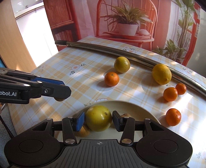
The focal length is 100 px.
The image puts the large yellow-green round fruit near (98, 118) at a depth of 129 mm.
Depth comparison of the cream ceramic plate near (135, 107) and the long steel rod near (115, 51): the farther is the long steel rod.
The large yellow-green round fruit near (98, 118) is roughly 40 mm across.
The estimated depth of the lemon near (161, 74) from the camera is 205 mm.
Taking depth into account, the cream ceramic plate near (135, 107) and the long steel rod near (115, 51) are 226 mm apart.
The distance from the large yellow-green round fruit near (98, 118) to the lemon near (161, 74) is 194 mm.
